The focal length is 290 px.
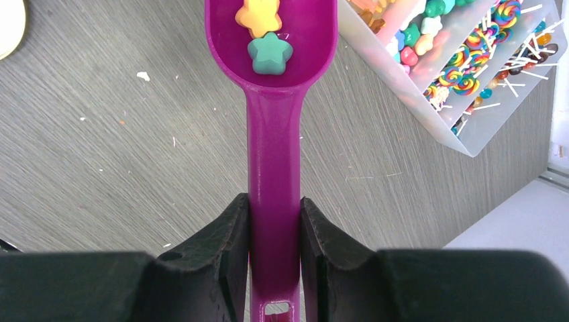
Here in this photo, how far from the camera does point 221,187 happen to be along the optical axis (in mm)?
323

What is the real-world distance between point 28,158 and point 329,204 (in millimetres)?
323

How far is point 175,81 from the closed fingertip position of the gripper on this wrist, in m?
0.171

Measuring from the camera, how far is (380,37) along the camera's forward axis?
0.271 m

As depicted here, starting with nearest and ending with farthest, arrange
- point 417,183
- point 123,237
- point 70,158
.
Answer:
point 70,158 < point 123,237 < point 417,183

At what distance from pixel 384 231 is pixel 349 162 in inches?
6.27

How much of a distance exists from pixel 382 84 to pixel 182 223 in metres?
0.282

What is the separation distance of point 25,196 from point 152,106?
0.137 meters

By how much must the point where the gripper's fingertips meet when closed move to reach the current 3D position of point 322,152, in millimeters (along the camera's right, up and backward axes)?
(53, 33, -204)

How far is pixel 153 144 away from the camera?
27.6 cm

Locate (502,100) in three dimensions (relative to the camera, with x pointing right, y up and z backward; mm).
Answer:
(291, 85, -377)

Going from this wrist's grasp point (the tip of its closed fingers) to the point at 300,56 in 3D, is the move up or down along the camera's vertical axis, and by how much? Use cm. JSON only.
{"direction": "up", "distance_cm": 6.9}

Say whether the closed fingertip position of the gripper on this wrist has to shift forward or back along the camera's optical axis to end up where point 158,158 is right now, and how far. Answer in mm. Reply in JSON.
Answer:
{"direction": "forward", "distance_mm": 134}

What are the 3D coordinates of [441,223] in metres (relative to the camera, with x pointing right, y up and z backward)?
(0.284, -0.103, -0.512)

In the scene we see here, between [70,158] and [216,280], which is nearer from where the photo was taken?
[216,280]

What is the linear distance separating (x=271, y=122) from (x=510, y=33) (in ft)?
1.188

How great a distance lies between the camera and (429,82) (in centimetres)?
30.1

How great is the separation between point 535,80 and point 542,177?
32.0 cm

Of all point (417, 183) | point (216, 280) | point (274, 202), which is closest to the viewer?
point (216, 280)

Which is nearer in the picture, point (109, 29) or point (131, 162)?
point (109, 29)

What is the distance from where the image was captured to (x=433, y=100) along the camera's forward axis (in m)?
0.342

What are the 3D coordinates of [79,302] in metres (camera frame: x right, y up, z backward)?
(-0.021, -0.015, -0.030)

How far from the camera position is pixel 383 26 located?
0.894 feet

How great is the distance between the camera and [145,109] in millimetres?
260

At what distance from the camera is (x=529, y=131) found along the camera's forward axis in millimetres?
494

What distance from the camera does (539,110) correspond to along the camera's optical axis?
1.571ft
